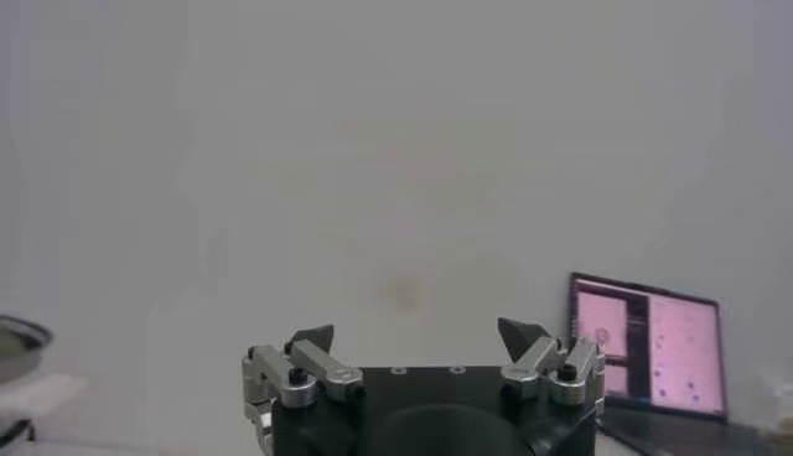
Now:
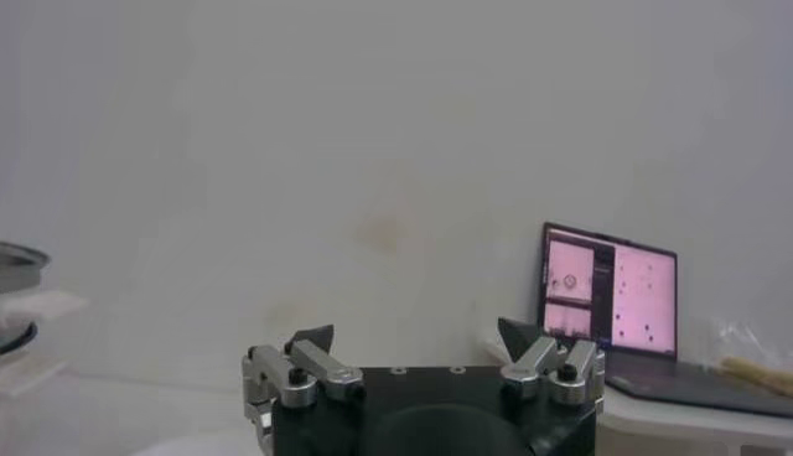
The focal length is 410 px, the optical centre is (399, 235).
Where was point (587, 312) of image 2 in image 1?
[623, 369]
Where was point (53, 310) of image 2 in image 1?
[48, 401]
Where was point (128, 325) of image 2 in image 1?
[139, 388]
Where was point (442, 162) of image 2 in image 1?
[463, 213]
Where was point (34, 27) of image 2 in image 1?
[65, 95]
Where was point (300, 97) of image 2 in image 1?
[317, 151]
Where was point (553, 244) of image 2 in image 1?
[581, 295]
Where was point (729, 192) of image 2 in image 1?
[771, 235]
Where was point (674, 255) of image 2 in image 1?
[715, 305]
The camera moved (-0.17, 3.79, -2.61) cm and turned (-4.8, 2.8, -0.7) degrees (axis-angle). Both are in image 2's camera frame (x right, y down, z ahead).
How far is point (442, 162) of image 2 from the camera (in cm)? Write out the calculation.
Same point in image 1: (463, 213)
Lens distortion: small
With the camera's turn undone = (463, 213) rotated by (4.8, -2.8, 0.7) degrees = (444, 179)
Parallax in y = 179 - 162 = 17 px
Pixels from centre = 179 - 235 = -56 px
Depth = (focal length * move down - pixels from centre * move ahead) / parallax = (410 * 3.79 - (-56) * (-2.61)) / 17 = (1553.9 - 146.16) / 17 = 1407.74 / 17 = 82.8 cm
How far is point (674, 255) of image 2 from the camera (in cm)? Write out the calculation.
Same point in image 1: (715, 305)
Lens distortion: small
With the camera's turn undone = (715, 305) rotated by (4.8, -2.8, 0.7) degrees = (680, 272)
Parallax in y = 272 - 255 = 17 px
Pixels from centre = 272 - 235 = 37 px
Depth = (focal length * move down - pixels from centre * move ahead) / parallax = (410 * 3.79 - 37 * (-2.61)) / 17 = (1553.9 - (-96.57)) / 17 = 1650.47 / 17 = 97.1 cm
